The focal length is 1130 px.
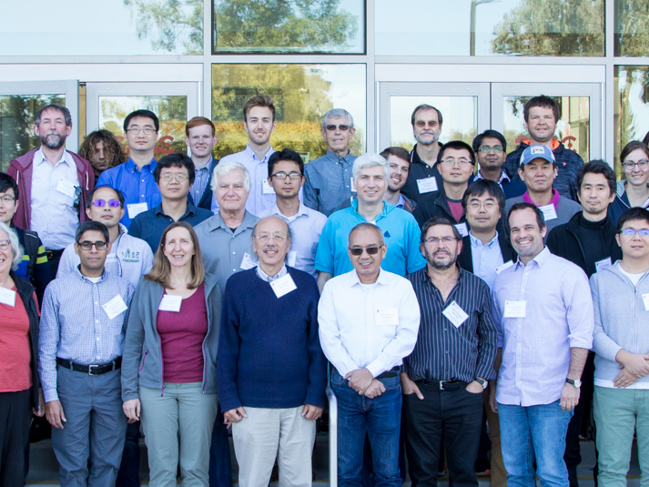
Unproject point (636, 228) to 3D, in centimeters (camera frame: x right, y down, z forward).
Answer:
(154, -8, 569)

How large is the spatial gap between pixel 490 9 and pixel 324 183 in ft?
15.3

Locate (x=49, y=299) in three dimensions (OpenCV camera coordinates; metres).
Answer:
(-1.38, 0.27, 5.70)

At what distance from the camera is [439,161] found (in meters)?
6.89

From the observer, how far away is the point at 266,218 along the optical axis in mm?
5644

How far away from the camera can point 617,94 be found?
11.1 meters

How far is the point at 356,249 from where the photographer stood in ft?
18.0

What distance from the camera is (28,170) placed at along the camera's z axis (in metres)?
6.88

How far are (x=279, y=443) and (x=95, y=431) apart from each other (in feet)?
3.05

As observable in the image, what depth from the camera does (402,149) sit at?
6.85 meters

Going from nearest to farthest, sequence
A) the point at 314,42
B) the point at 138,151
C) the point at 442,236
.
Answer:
the point at 442,236 < the point at 138,151 < the point at 314,42

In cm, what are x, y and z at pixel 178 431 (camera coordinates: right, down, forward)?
(-73, 93, 580)

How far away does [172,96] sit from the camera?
1066cm

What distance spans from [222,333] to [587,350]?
5.87 feet

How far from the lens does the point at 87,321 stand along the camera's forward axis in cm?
567

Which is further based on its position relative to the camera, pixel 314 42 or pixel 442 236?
pixel 314 42

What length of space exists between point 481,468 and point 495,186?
65.4 inches

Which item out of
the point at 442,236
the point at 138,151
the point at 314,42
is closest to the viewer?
the point at 442,236

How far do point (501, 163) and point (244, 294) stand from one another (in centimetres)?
235

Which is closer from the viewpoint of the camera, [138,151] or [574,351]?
[574,351]

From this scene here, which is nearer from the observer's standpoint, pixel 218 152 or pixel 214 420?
pixel 214 420

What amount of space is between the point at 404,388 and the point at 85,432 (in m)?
1.60

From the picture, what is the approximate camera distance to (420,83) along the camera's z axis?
10.9 metres
